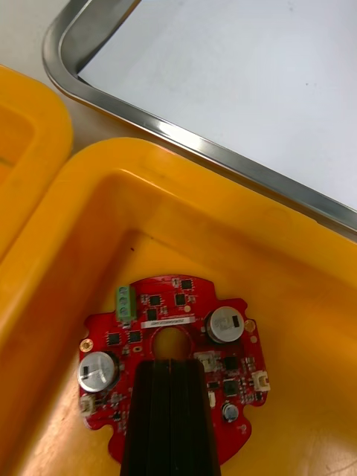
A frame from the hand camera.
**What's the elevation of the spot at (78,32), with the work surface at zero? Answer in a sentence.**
Its height is 2.3 centimetres.

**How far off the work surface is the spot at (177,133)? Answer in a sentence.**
It's 2.9 centimetres up.

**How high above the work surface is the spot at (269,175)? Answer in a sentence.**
It's 2.9 centimetres up.

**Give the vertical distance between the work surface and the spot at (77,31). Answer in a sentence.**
It's 2.4 centimetres up.

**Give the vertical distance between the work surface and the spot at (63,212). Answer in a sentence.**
Its height is 6.2 centimetres.

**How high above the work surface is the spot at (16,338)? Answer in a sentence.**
It's 5.5 centimetres up.

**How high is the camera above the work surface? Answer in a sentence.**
The camera is at 16.2 centimetres.

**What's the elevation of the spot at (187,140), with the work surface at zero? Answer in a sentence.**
Its height is 2.9 centimetres.

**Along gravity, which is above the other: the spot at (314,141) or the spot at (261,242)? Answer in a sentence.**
It's the spot at (261,242).

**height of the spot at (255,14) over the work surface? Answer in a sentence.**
It's 0.0 centimetres up.

